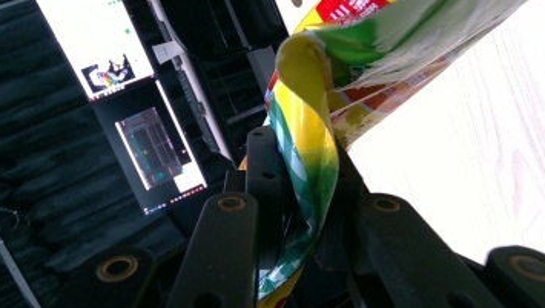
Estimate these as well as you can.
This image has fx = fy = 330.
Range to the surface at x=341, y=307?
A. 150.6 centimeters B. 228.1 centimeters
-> A
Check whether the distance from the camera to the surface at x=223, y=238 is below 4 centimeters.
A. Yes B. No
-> B
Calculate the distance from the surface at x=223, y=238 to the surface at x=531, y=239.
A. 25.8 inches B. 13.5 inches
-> B
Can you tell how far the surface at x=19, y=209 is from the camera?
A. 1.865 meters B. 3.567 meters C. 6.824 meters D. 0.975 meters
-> A
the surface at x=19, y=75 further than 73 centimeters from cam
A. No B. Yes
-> B
